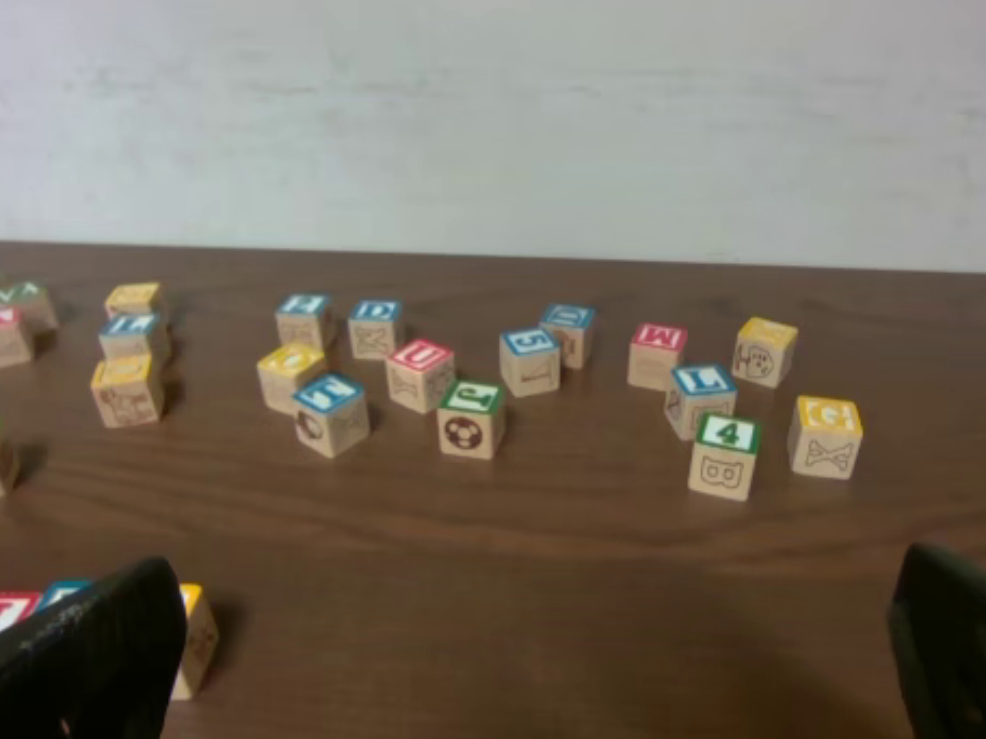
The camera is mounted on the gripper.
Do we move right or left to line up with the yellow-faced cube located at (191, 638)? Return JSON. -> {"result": "left"}
